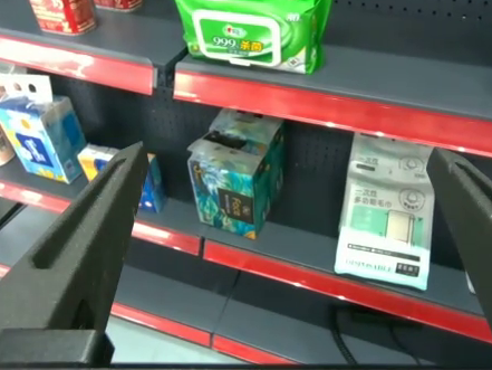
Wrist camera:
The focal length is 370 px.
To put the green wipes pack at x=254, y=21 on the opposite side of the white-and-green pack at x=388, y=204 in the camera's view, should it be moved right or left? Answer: Right.
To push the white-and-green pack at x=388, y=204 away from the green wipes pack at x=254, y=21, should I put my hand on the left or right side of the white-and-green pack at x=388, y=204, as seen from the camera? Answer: Left.
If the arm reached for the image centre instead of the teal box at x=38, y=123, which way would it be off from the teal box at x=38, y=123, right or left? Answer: Right.
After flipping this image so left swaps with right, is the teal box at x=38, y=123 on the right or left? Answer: Right.
